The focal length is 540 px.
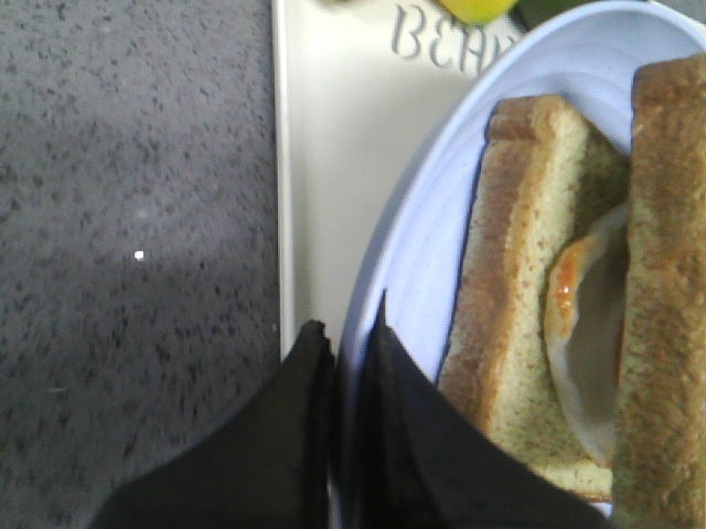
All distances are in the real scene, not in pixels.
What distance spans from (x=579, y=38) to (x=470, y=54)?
0.110 metres

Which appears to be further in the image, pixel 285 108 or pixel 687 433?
pixel 285 108

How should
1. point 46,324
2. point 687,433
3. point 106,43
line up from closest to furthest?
point 687,433
point 46,324
point 106,43

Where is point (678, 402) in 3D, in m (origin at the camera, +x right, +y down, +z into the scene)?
(0.077, 0.039, 0.130)

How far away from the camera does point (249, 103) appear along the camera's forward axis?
0.211 metres

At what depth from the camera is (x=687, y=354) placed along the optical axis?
131mm

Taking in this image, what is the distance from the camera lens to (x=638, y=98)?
0.156m

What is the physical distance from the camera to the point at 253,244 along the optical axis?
198 millimetres

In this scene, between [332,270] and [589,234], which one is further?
[332,270]

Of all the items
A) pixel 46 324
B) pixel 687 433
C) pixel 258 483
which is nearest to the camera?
pixel 258 483

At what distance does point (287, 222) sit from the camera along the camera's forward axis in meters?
0.197

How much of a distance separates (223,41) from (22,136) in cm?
8.1

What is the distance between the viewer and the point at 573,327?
164mm

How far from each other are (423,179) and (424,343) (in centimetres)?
6.1

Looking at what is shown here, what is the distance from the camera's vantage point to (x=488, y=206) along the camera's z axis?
0.170 meters

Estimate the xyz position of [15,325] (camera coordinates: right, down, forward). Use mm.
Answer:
(-97, 25, 157)

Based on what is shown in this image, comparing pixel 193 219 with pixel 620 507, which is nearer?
pixel 620 507

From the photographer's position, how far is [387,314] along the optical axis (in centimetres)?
15.1

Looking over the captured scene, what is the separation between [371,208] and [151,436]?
116 millimetres

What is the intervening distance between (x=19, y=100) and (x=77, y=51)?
2.6 cm

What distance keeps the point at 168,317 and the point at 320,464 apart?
100 mm

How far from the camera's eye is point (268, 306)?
196mm

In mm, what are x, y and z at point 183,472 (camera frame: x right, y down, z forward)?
(-20, 27, 63)
